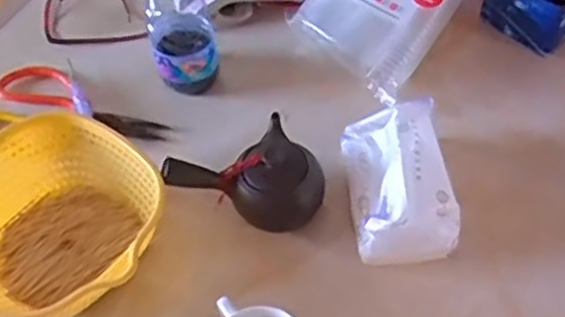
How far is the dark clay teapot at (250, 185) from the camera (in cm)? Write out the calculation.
Edges: (164, 182), (284, 131)
Actual size ≈ 11.8 cm
Size in the image = sqrt((284 - 164)^2 + (182 - 131)^2) = 130 px
Focal length ≈ 720 px
Distance from the camera = focal length * actual size / size in the image = 720 * 11.8 / 130 = 65.4 cm
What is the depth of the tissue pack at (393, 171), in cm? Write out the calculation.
Edges: (390, 106), (418, 262)
Actual size ≈ 14.4 cm
Size in the image = sqrt((418 - 390)^2 + (262 - 106)^2) = 158 px
Distance from the camera = focal length * actual size / size in the image = 720 * 14.4 / 158 = 65.6 cm
